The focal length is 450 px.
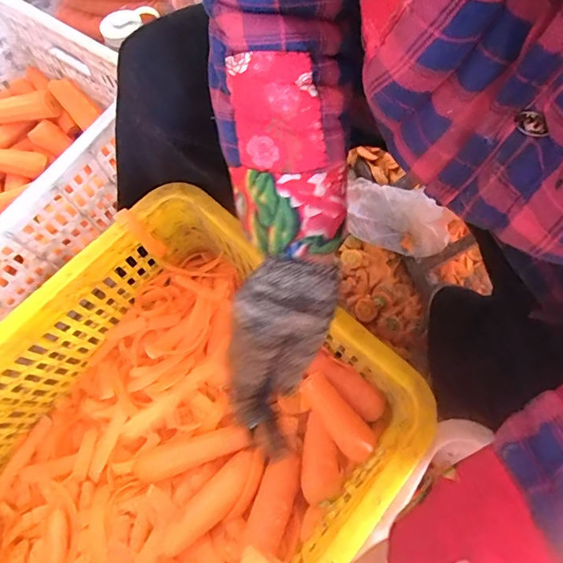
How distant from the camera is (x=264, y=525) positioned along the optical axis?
1.541 feet

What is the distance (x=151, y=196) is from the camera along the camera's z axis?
18.84 inches

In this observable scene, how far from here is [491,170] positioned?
0.228m

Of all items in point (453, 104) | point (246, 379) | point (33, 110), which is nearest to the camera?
point (453, 104)

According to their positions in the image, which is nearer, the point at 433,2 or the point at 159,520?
the point at 433,2

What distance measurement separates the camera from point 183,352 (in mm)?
541

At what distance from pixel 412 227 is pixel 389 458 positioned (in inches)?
16.67

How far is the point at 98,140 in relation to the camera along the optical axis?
54.3cm

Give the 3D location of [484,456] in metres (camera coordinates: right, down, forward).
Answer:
(0.111, 0.094, 0.259)

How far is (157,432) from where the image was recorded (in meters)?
0.513

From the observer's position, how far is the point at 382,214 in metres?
0.744

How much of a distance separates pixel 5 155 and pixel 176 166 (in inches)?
16.29

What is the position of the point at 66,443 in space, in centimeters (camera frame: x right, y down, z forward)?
(-26.6, 19.6, 58.5)

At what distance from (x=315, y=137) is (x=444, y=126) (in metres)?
0.091

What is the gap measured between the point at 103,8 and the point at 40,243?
46.2cm

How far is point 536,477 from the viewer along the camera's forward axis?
0.228m

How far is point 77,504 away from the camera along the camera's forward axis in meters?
0.542

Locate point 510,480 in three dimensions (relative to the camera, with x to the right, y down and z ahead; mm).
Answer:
(114, 97, 238)

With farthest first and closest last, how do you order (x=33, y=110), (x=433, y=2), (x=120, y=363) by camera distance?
(x=33, y=110) > (x=120, y=363) > (x=433, y=2)

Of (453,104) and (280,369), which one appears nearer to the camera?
(453,104)

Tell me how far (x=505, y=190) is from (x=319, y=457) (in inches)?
13.56

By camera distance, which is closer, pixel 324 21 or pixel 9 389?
pixel 324 21

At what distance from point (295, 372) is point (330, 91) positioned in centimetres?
20.4
